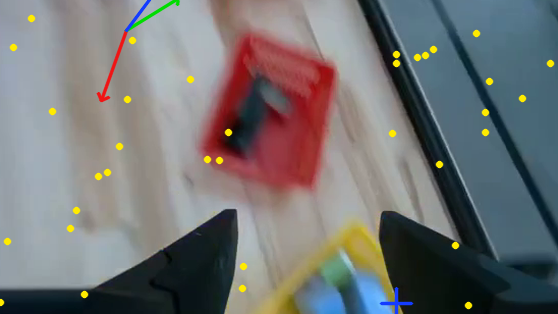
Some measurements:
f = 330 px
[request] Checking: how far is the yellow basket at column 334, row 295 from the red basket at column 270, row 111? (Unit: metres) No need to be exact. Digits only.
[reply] 0.2
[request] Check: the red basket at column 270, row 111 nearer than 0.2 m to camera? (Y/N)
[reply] N
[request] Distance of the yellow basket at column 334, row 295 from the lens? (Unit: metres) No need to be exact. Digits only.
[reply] 0.3
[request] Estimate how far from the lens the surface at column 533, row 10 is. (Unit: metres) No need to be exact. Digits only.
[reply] 2.3
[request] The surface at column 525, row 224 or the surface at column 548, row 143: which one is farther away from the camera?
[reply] surface at column 548, row 143
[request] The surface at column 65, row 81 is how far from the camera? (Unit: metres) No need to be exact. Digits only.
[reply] 0.3
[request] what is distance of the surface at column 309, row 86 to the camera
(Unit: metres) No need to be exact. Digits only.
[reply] 0.4
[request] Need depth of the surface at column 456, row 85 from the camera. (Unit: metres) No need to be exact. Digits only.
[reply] 1.8
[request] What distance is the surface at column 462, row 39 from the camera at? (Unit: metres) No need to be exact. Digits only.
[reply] 2.0
